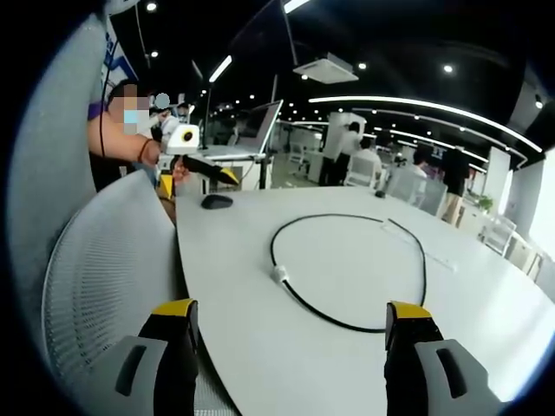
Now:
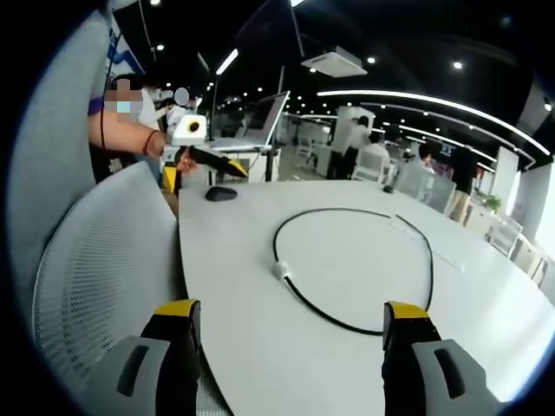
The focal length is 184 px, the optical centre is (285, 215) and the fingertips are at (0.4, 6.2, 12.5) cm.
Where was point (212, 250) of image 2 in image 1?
[212, 257]
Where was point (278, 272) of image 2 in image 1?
[276, 276]
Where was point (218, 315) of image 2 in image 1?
[221, 317]
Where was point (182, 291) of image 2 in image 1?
[183, 296]
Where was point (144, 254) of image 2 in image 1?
[146, 260]
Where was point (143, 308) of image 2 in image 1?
[147, 311]
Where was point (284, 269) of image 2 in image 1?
[282, 273]
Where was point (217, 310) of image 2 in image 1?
[219, 315]
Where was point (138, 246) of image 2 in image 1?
[140, 252]
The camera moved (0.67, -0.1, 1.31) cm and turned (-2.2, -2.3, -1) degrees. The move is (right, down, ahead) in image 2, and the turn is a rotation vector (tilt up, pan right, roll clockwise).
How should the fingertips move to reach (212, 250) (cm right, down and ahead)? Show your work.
In image 1: (212, 257)
Lens distortion: small
Corrected for the turn = (212, 257) rotated by (2.2, 2.3, 1) degrees = (220, 248)
Parallax in x = 220 - 212 = 8 px, too small to triangulate
Estimated depth: about 31.6 cm
Right of the camera: about -13.4 cm
Down from the camera: about 6.5 cm
From the fingertips = (right, down, depth) - fingertips = (-13.4, 6.5, 31.6) - (0.4, 6.2, 12.5) = (-13.8, 0.3, 19.1) cm
Would closing now pinch that exact spot? no
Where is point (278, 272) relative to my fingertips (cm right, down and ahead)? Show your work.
In image 1: (276, 276)
Lens distortion: small
Corrected for the turn = (276, 276) rotated by (2.2, 2.3, 1) degrees = (282, 268)
Parallax in x = 282 - 278 = 4 px, too small to triangulate
Estimated depth: about 28.7 cm
Right of the camera: about -1.2 cm
Down from the camera: about 9.2 cm
From the fingertips = (right, down, depth) - fingertips = (-1.2, 9.2, 28.7) - (0.4, 6.2, 12.5) = (-1.6, 3.0, 16.2) cm
Would closing now pinch that exact spot? no
